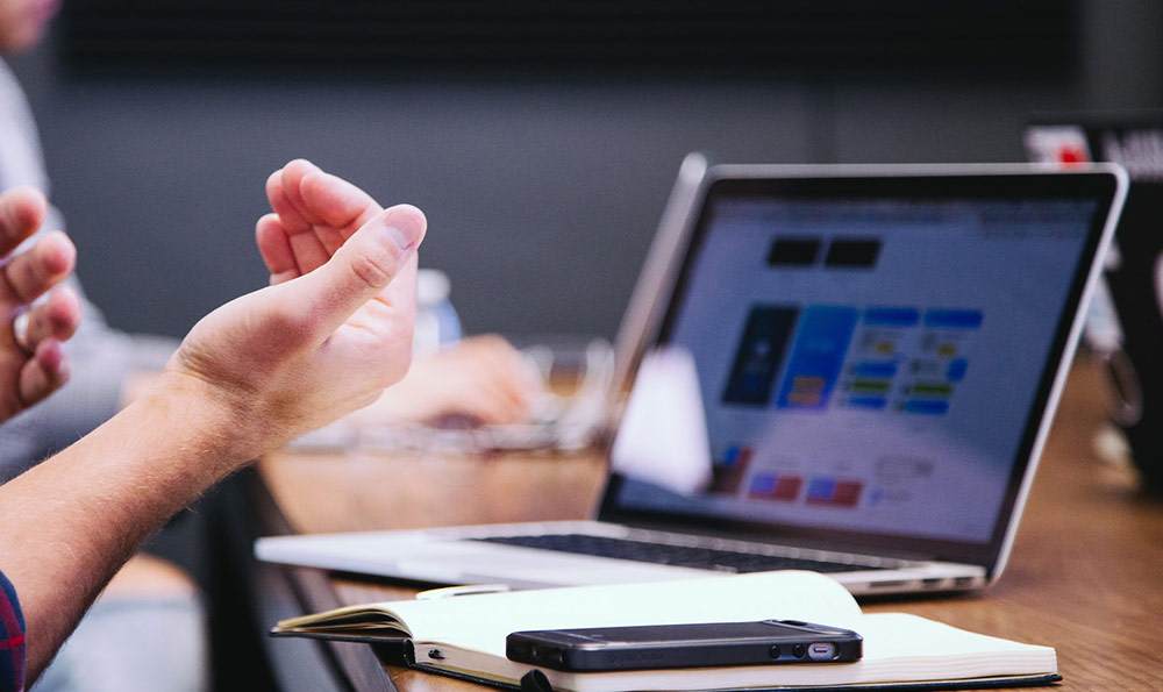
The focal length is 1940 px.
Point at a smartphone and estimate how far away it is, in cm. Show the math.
Pixel: (683, 644)
Opposite edges: (505, 648), (861, 641)
Span in pixels = sqrt((861 - 505)**2 + (648 - 641)**2) = 356 px
True span ~ 11.7 cm
Depth = focal length * true span / span in pixels = 1940 * 11.7 / 356 = 63.8 cm
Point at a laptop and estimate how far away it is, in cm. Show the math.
Pixel: (827, 387)
Opposite edges: (283, 562), (1120, 206)
Span in pixels = sqrt((1120 - 283)**2 + (562 - 206)**2) = 910 px
True span ~ 41.9 cm
Depth = focal length * true span / span in pixels = 1940 * 41.9 / 910 = 89.3 cm
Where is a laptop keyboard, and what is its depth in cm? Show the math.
Pixel: (672, 555)
Opposite edges: (487, 537), (871, 569)
Span in pixels = sqrt((871 - 487)**2 + (569 - 537)**2) = 385 px
True span ~ 17.0 cm
Depth = focal length * true span / span in pixels = 1940 * 17.0 / 385 = 85.7 cm
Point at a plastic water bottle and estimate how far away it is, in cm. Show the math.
Pixel: (434, 314)
Opposite edges: (434, 269), (434, 352)
Span in pixels = 352 - 269 = 83 px
True span ~ 7.5 cm
Depth = focal length * true span / span in pixels = 1940 * 7.5 / 83 = 175.3 cm
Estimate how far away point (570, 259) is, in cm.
234.5
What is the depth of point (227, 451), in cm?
73.6
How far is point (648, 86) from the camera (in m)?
2.323
